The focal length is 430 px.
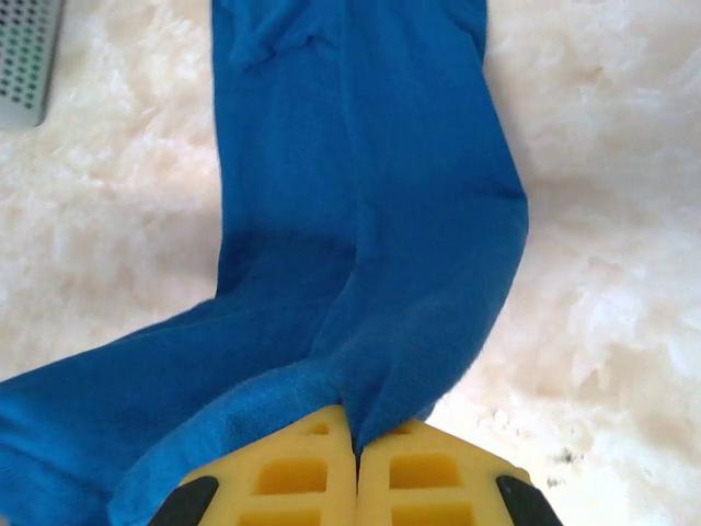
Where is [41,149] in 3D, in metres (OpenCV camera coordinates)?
(-0.338, -0.129, 0.464)

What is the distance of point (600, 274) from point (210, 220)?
289mm

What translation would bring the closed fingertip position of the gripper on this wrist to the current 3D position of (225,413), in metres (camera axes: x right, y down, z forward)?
(-0.030, -0.001, 0.007)

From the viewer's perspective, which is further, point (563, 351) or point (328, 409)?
point (563, 351)

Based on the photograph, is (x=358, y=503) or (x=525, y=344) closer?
(x=358, y=503)

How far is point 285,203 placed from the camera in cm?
32.1

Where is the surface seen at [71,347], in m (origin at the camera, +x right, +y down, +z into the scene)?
(-0.267, 0.077, 0.408)

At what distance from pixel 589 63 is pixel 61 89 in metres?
0.508

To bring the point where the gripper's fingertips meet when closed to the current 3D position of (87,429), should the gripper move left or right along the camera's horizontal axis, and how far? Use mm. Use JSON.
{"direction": "left", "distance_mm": 101}

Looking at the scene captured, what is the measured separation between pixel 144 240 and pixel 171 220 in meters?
0.035

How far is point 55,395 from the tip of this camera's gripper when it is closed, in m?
0.140

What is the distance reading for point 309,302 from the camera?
0.273 m

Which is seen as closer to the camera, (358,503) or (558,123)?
(358,503)

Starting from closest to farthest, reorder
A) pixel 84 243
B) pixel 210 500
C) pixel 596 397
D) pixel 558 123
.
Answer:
pixel 210 500, pixel 596 397, pixel 558 123, pixel 84 243

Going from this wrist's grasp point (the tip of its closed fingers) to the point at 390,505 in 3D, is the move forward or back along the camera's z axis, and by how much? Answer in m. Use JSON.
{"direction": "back", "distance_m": 0.036}

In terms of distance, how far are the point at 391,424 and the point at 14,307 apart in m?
0.517

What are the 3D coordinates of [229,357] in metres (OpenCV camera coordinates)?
(-0.061, 0.045, 0.216)

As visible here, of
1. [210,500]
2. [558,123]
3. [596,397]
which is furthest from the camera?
[558,123]

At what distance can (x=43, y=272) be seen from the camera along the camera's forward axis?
0.438 meters

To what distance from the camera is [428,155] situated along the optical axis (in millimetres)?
275

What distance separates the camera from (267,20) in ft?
1.086

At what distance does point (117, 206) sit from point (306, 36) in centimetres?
23.6

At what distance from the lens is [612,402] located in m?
0.237

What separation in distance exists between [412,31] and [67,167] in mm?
374

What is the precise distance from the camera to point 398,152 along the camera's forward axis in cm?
28.4

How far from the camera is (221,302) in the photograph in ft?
0.985

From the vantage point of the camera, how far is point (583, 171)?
25.7 centimetres
